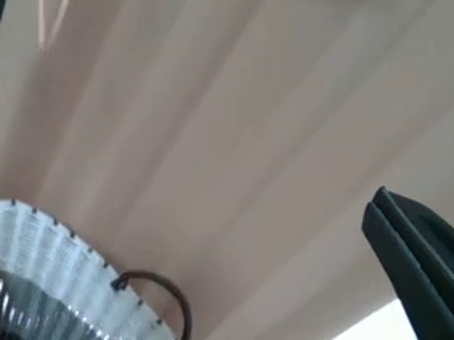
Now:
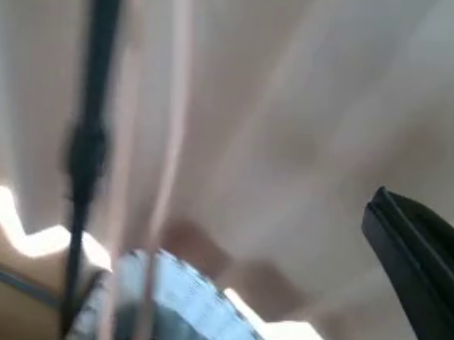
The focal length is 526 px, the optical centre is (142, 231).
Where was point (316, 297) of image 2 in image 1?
hidden
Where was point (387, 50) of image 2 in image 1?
[188, 8]
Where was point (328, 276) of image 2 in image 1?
[159, 251]
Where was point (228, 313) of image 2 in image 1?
[78, 254]
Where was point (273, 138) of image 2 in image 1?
[107, 102]
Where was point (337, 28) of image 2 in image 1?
out of view
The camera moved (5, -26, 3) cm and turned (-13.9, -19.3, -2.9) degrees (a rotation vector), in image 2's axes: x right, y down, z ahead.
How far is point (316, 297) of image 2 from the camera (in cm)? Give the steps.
In image 1: hidden, so can't triangulate
Estimated depth: about 94.6 cm
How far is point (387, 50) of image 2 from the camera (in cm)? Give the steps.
In image 1: (188, 8)
Lens distortion: small
With the camera's turn undone = (188, 8) rotated by (13.9, 19.3, 2.9) degrees = (424, -192)
Disparity in y = -192 - 50 = -242 px
Pixels from centre = -192 - 231 = -423 px
Depth = (focal length * move down - pixels from centre * move ahead) / disparity = (526 * (-26) - (-423) * 3) / (-242) = (-13676 - (-1269)) / (-242) = -12407 / (-242) = 51.3 cm
